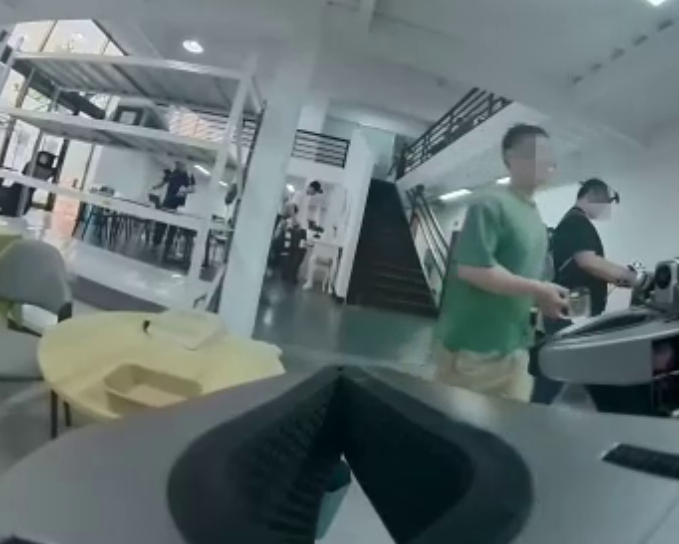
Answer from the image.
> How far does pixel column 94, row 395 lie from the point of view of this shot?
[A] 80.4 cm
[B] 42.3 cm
B
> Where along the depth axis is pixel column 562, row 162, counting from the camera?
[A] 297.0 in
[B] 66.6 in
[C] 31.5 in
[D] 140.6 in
D
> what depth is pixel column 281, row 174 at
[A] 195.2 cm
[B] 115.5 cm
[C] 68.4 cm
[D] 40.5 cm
A
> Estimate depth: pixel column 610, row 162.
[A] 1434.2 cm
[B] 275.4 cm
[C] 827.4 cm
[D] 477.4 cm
B
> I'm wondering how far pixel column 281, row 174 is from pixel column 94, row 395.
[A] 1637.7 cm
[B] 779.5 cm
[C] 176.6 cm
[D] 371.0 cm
C
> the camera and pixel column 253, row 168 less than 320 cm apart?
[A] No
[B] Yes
B
